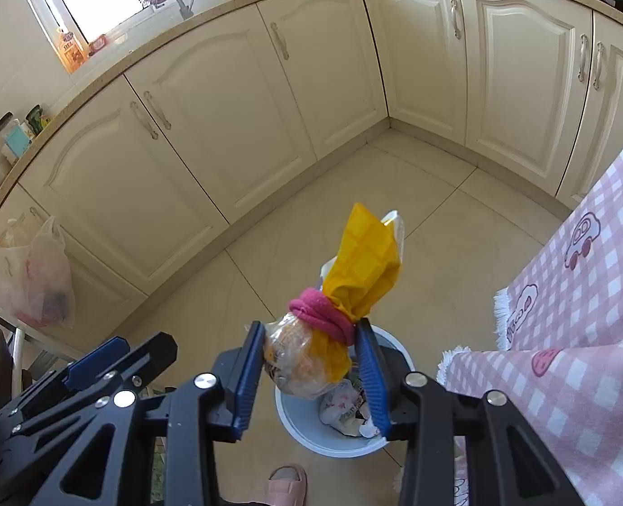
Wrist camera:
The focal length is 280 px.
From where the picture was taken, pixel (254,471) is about 22.1 in away.
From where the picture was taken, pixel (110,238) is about 27.9 in away.
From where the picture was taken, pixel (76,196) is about 22.3 in away.
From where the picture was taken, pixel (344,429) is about 21.5 in away.
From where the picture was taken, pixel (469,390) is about 7.7 in away.
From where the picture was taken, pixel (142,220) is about 29.8 in away.
